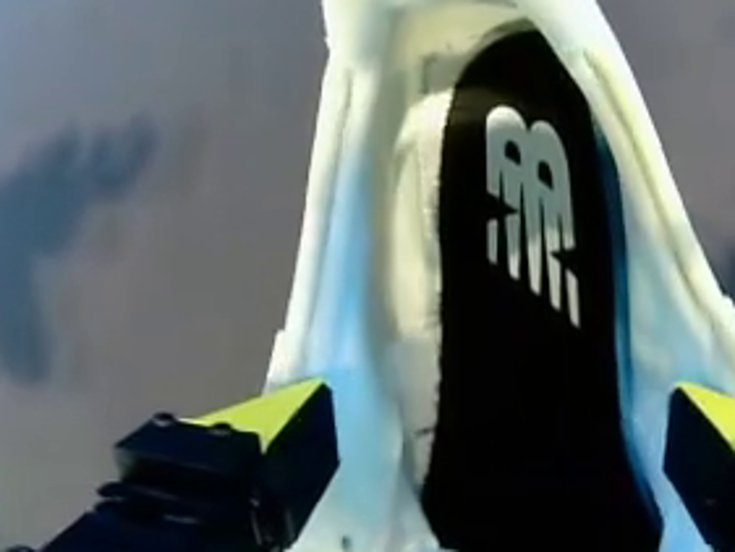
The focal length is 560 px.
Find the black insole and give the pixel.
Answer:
[524, 328]

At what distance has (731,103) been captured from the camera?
0.528 ft

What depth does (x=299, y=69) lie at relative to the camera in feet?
0.691

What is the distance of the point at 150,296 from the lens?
9.39 inches

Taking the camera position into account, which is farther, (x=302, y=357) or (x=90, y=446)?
(x=90, y=446)

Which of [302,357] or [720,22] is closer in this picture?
[302,357]

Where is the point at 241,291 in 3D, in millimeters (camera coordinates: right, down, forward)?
(-52, 7, 223)

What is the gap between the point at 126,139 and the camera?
240 millimetres

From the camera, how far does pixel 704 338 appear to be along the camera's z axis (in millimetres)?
92

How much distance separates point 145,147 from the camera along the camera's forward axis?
0.236 m

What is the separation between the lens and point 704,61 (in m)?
0.163

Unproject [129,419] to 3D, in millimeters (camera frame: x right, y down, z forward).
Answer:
(-119, 73, 248)

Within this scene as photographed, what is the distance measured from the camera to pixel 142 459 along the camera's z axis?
0.083 m

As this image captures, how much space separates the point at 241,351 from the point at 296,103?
0.102 m

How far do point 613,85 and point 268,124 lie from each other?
0.511ft

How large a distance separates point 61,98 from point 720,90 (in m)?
0.312

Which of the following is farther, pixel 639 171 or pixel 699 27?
pixel 699 27

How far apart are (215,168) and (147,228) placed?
0.045m
